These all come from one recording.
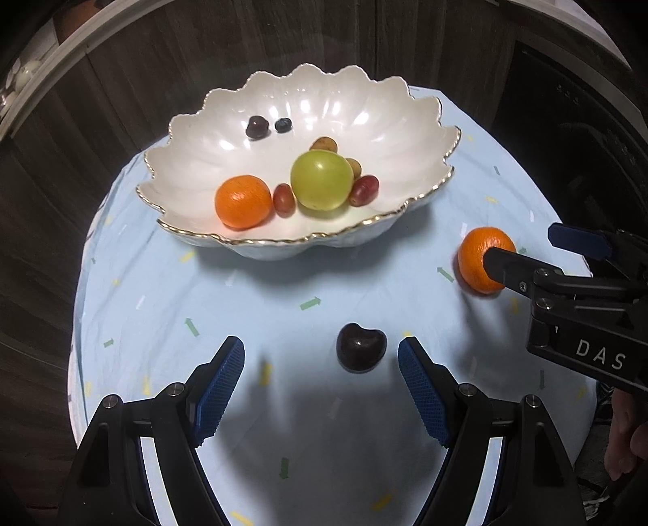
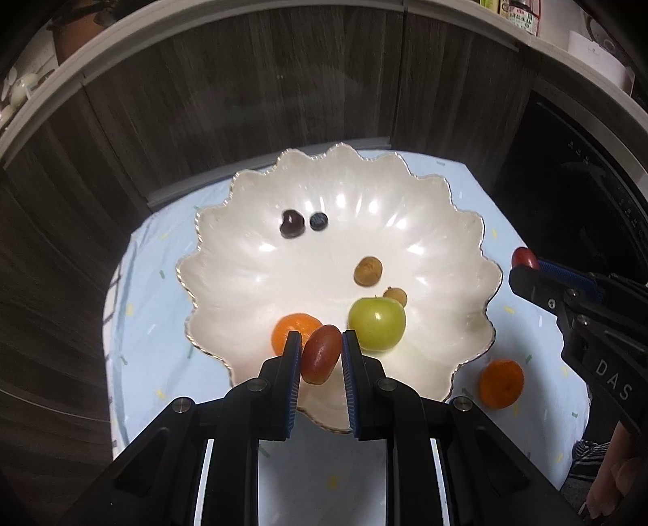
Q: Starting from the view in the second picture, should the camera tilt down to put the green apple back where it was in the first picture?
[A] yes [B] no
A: A
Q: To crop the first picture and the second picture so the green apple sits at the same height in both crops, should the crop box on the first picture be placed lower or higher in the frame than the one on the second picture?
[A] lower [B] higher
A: B
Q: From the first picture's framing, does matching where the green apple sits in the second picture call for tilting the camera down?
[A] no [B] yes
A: A
